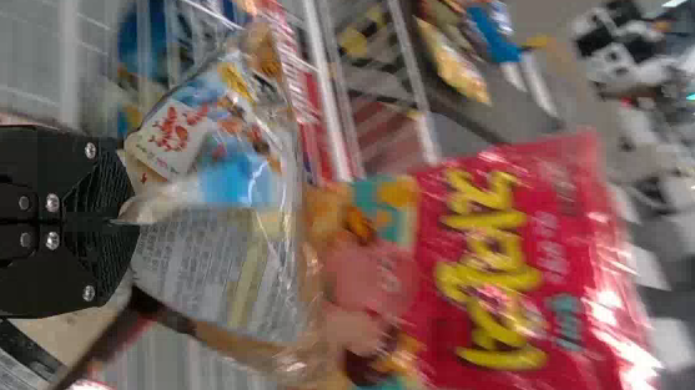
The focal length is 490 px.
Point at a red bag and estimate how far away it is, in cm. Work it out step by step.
Pixel: (528, 312)
Edges: (408, 331), (631, 272)
Span in pixels = sqrt((631 - 408)^2 + (331 - 272)^2) = 231 px
Physical span ≈ 13.7 cm
Distance from the camera = focal length * physical span / span in pixels = 490 * 13.7 / 231 = 29.1 cm
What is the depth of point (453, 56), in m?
1.186
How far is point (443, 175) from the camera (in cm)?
31.9
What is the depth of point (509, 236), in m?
0.289
